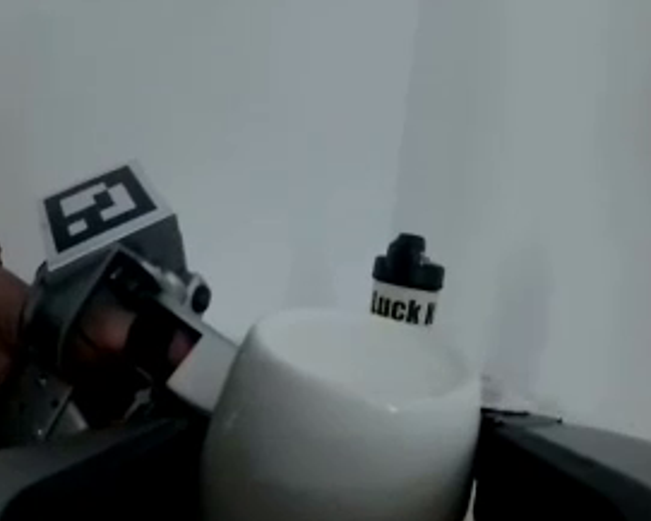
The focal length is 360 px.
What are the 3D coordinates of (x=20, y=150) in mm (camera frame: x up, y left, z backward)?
(161, 462, -435)

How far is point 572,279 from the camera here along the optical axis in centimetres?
46.2

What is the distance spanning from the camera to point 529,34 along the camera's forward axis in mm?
533

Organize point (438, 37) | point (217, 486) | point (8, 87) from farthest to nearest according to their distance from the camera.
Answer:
1. point (438, 37)
2. point (8, 87)
3. point (217, 486)

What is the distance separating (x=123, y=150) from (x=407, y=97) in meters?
0.614

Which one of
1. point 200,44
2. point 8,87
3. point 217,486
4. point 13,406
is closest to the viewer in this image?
point 217,486

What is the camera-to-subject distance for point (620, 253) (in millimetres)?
407

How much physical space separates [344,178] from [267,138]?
0.181 metres

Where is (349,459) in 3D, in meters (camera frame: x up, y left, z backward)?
(-0.037, -0.004, -0.063)

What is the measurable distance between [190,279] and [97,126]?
0.450 m

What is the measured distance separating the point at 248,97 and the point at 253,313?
396mm

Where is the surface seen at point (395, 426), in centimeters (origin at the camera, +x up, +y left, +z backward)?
(-3.1, -1.3, -6.4)

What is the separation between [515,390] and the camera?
19.82 inches

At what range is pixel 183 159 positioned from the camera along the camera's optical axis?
0.564 m

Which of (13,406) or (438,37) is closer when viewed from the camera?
(13,406)

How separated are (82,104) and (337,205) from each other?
493mm

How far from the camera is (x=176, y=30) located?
522 mm

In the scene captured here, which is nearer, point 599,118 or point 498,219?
point 599,118

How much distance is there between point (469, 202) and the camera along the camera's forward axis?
0.628 m

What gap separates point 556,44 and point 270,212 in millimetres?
591

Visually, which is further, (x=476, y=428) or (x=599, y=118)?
(x=599, y=118)

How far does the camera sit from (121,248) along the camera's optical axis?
15.1cm

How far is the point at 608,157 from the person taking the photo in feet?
1.395
